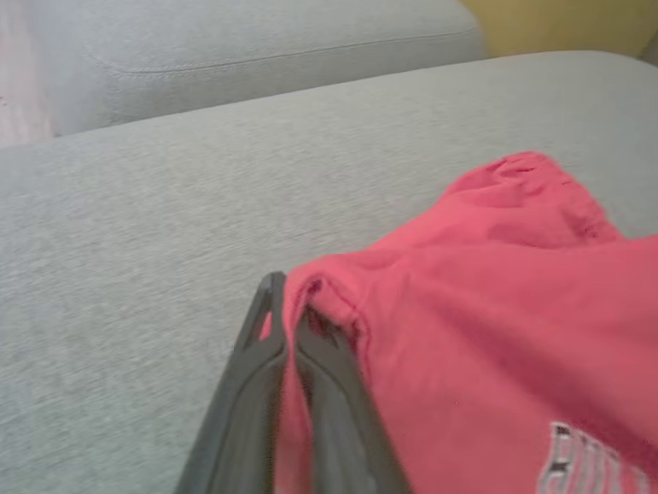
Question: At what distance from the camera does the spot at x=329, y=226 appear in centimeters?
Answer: roughly 21cm

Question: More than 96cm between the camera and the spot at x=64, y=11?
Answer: nope

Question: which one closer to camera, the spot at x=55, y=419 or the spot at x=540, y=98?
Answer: the spot at x=55, y=419

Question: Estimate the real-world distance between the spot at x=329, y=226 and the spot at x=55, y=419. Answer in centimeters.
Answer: roughly 14cm

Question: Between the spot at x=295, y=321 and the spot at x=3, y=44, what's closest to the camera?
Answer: the spot at x=295, y=321

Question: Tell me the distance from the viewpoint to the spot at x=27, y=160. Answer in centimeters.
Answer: roughly 23cm

